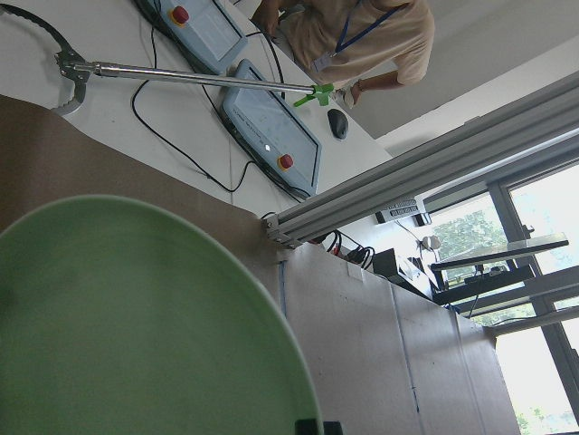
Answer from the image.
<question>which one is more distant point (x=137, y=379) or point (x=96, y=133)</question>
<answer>Point (x=96, y=133).</answer>
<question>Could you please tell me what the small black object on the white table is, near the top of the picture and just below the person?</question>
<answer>A computer mouse.</answer>
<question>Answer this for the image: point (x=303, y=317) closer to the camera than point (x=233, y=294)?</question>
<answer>No.</answer>
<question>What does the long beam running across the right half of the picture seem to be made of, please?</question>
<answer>It seems to be made of metal.</answer>
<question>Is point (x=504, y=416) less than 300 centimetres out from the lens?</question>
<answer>Yes.</answer>
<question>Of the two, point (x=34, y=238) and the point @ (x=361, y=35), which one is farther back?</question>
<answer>The point @ (x=361, y=35).</answer>
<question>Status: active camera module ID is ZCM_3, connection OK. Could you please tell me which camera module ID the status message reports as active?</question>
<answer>ZCM_3</answer>
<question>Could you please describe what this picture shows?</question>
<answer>It shows a tilted view of a workspace with a large green round object in the foreground, a reaching tool and two control pendants on a white table, a person in a tan top, and windows to the right.</answer>
